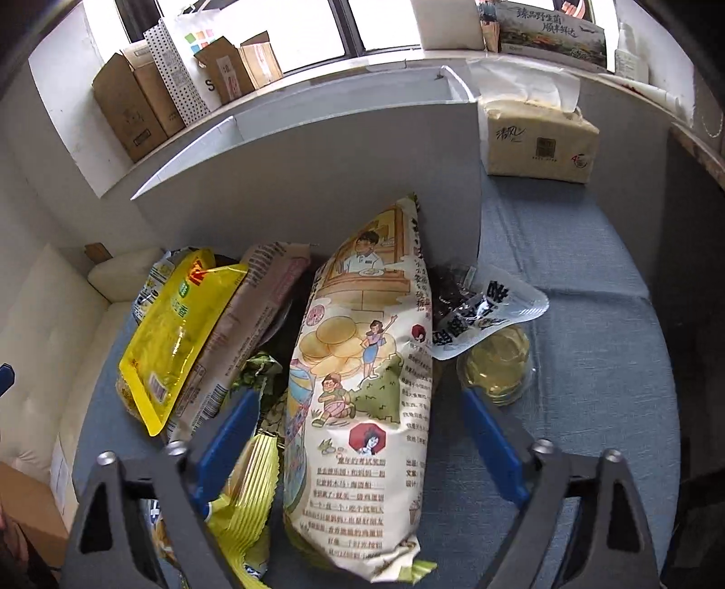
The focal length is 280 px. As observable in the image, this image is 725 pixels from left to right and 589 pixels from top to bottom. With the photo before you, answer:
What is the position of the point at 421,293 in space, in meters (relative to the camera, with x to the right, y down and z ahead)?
(0.028, -0.009, 0.119)

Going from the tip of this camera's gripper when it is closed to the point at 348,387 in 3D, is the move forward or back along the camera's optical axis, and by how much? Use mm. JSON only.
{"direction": "back", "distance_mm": 35}

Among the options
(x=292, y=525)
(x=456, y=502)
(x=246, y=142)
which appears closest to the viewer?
(x=292, y=525)

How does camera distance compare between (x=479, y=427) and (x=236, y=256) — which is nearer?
(x=479, y=427)

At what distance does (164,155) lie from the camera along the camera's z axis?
16.35 inches

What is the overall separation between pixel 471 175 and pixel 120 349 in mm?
388

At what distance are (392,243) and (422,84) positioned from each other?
244mm

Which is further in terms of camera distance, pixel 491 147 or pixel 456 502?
pixel 491 147

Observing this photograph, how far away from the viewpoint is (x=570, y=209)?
0.656ft

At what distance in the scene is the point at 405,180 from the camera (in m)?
0.142

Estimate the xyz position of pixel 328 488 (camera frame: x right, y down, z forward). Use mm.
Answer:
(-9, 56, 77)

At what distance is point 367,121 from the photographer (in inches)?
4.55

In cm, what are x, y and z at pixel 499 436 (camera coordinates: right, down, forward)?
(4.5, 3.9, 7.4)

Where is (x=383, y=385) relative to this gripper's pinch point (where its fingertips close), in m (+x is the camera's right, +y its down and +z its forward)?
(0.008, -0.012, -0.036)

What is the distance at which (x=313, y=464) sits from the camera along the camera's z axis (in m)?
0.084

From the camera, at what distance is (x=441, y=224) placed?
0.162 meters

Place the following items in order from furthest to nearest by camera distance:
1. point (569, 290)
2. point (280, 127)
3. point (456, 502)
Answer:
point (280, 127) → point (569, 290) → point (456, 502)

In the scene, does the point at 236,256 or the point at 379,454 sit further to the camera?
the point at 236,256

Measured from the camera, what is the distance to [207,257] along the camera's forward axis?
0.182 m

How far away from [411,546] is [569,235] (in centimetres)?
25.0

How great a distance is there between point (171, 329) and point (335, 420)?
120 millimetres

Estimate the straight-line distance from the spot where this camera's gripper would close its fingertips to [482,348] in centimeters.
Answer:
6.5

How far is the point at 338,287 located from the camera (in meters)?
0.125

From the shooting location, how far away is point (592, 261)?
16.3 centimetres

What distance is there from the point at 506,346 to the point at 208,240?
0.241 metres

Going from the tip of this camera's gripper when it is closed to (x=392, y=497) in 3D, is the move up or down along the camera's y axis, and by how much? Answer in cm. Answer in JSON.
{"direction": "down", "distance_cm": 2.1}

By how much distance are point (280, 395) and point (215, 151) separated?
313 millimetres
